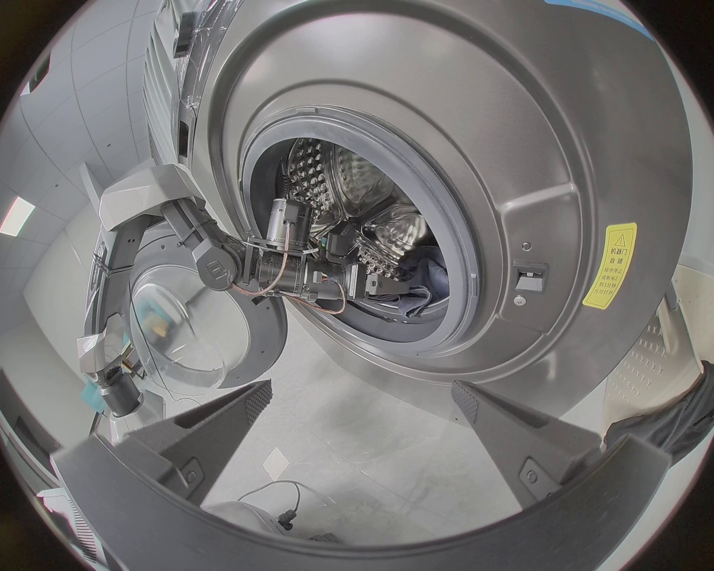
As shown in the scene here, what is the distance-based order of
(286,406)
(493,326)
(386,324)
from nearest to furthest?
1. (493,326)
2. (386,324)
3. (286,406)

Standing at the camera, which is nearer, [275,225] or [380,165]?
[380,165]

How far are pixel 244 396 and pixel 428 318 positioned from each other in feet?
0.801

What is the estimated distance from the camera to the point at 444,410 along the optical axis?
34.3 cm

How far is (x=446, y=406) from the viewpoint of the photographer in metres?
0.318

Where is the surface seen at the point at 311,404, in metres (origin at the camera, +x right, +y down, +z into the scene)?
(-0.158, 0.416, 0.591)

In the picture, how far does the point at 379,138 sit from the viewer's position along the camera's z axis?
3.66 inches

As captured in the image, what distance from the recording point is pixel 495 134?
60mm

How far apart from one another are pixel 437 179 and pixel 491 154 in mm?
31

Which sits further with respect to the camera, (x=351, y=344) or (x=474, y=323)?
(x=351, y=344)

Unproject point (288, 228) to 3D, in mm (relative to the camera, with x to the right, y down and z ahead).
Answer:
(-80, -65, 214)

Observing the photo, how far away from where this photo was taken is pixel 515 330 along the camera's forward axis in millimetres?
122

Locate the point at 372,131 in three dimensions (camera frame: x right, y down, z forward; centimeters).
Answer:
(0.9, -8.8, 9.2)

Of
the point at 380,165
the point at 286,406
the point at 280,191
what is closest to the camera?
the point at 380,165

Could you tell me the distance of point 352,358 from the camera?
1.470 ft

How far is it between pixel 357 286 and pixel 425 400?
313mm

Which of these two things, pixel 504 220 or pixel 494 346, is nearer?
pixel 504 220

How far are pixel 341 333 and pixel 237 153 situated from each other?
13.32 inches

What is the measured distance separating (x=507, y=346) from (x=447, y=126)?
0.170m

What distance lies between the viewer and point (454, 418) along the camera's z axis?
13.74 inches

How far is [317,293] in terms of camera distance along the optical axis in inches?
9.70

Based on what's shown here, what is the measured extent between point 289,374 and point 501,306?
0.818 metres

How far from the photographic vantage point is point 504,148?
0.063m
